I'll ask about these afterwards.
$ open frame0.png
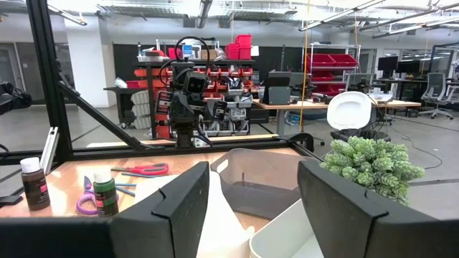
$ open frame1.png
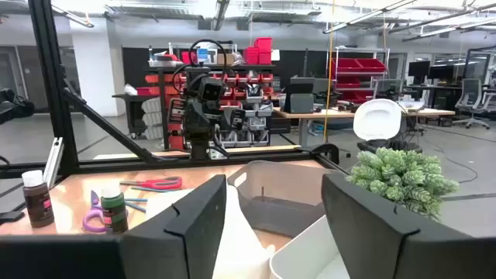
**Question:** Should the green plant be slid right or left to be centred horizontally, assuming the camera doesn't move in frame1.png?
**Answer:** left

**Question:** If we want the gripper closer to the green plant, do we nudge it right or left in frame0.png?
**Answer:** right

